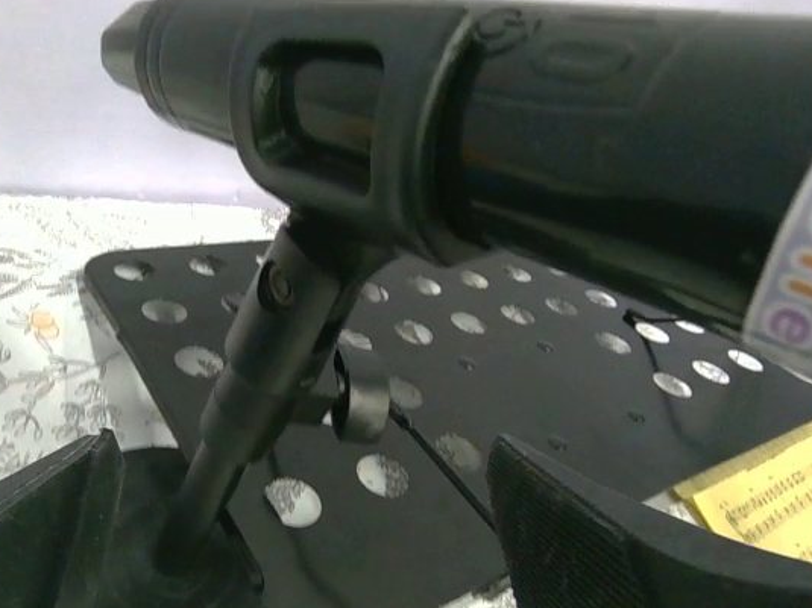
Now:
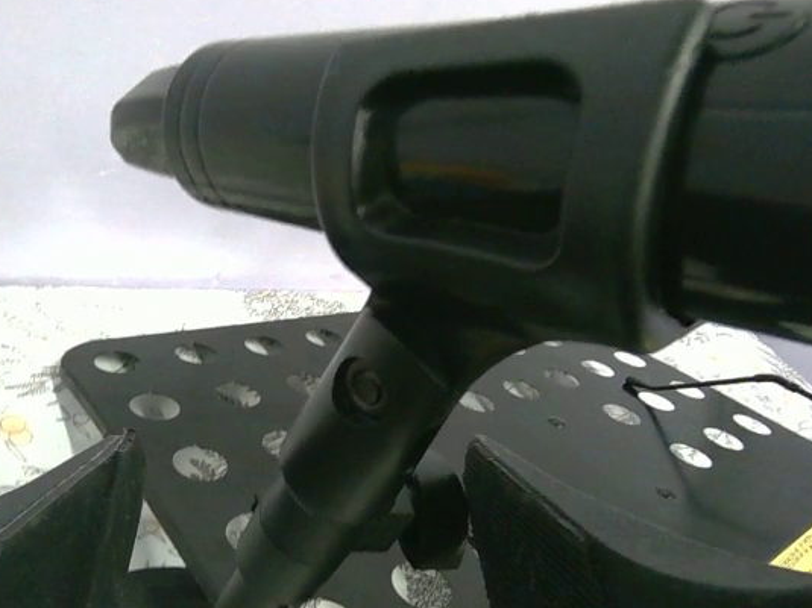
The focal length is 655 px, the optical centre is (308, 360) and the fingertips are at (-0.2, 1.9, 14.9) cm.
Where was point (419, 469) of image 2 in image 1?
[344, 360]
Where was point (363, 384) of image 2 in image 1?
[279, 283]
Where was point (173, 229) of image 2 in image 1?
[194, 147]
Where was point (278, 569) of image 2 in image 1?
[233, 436]
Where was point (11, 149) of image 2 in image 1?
[41, 67]
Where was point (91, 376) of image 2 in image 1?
[111, 283]
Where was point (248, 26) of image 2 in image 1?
out of view
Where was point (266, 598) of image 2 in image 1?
[226, 460]
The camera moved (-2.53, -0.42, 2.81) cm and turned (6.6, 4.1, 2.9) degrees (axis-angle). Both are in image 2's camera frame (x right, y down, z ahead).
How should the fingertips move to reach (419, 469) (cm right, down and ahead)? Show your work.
In image 1: (344, 360)
Lens distortion: small
With the camera's turn undone = (344, 360) rotated by (-6.6, -4.1, -2.9) degrees = (299, 435)
Disparity in x = 299 − 419 = -120 px
Pixels from centre = 299 − 308 = -9 px
Depth = (focal length × move right − pixels from centre × move ahead) / disparity = (655 × (-2.53) − (-9) × 2.81) / (-120) = (-1657.15 − (-25.29)) / (-120) = -1631.86 / (-120) = 13.6 cm
Right of the camera = (x − centre x) × depth / focal length = (419 − 308) × 13.6 / 655 = 2.3 cm
Down from the camera = (y − centre y) × depth / focal length = (469 − 360) × 13.6 / 655 = 2.3 cm
From the fingertips = (right, down, depth) − fingertips = (2.3, 2.3, 13.6) − (-0.2, 1.9, 14.9) = (2.5, 0.4, -1.3) cm
If I closed now, would that point be between the fingertips? maybe
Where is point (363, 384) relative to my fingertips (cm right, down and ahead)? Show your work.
In image 1: (279, 283)
Lens distortion: small
With the camera's turn undone = (279, 283) rotated by (-6.6, -4.1, -2.9) degrees = (230, 361)
Disparity in x = 230 − 363 = -133 px
Pixels from centre = 230 − 308 = -78 px
Depth = (focal length × move right − pixels from centre × move ahead) / disparity = (655 × (-2.53) − (-78) × 2.81) / (-133) = (-1657.15 − (-219.18)) / (-133) = -1437.97 / (-133) = 10.8 cm
Right of the camera = (x − centre x) × depth / focal length = (363 − 308) × 10.8 / 655 = 0.9 cm
Down from the camera = (y − centre y) × depth / focal length = (384 − 360) × 10.8 / 655 = 0.4 cm
From the fingertips = (right, down, depth) − fingertips = (0.9, 0.4, 10.8) − (-0.2, 1.9, 14.9) = (1.1, -1.5, -4.1) cm
If I closed now, would that point be between the fingertips? no
